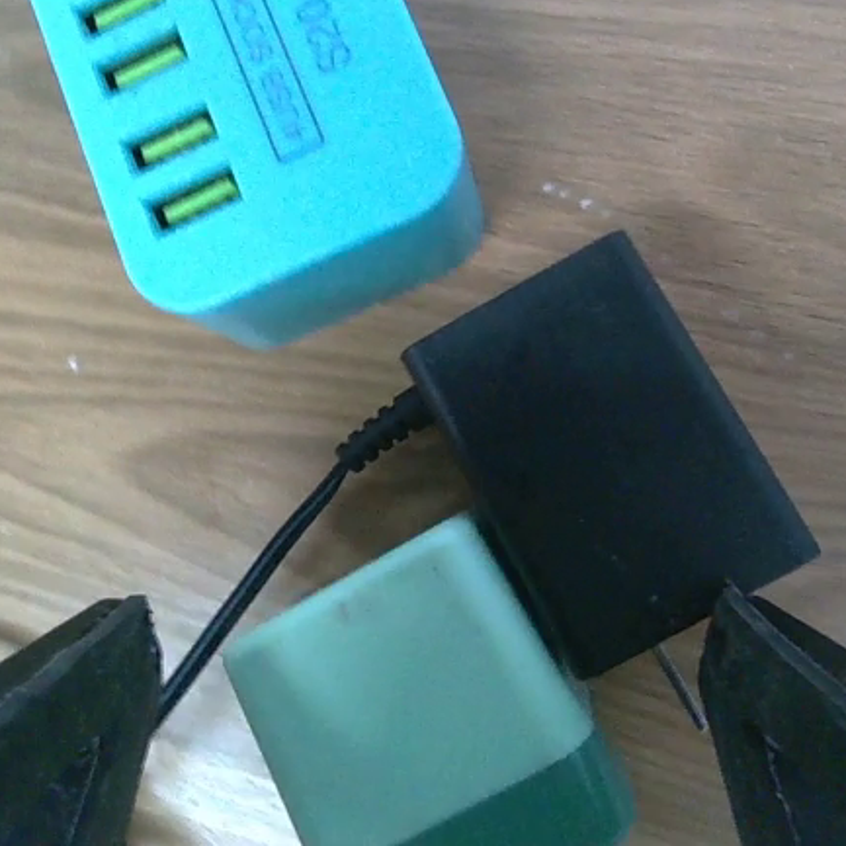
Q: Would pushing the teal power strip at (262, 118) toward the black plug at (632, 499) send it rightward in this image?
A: Yes
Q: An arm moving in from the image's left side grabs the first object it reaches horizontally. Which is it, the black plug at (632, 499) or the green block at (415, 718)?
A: The green block
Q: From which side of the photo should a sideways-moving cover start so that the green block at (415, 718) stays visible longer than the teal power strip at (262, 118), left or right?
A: Left
